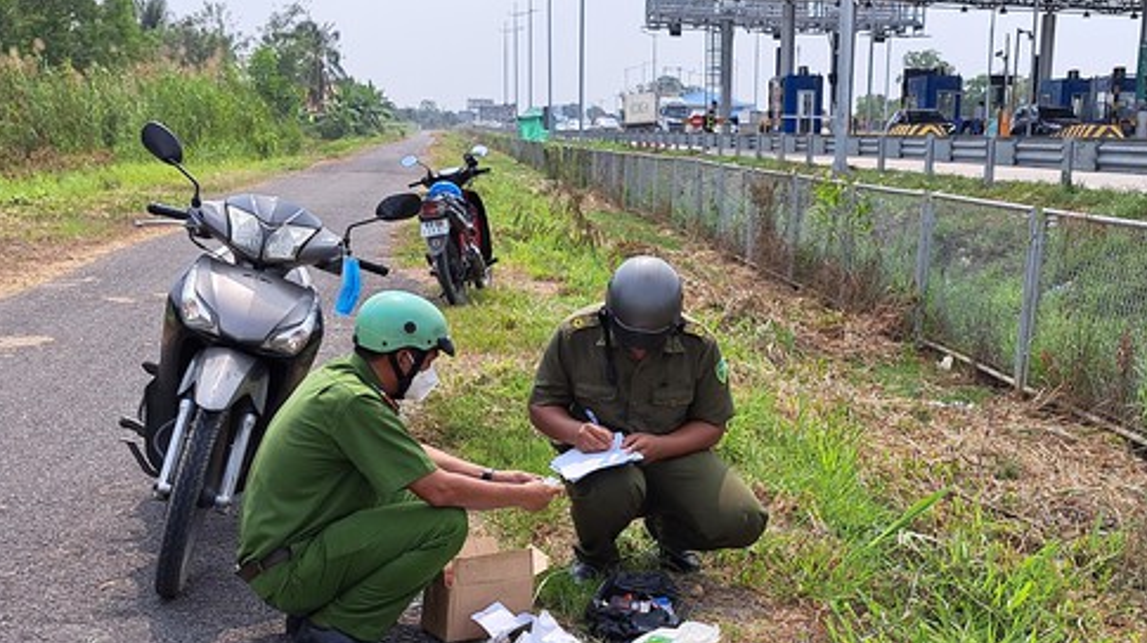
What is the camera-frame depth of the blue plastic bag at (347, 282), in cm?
494.1
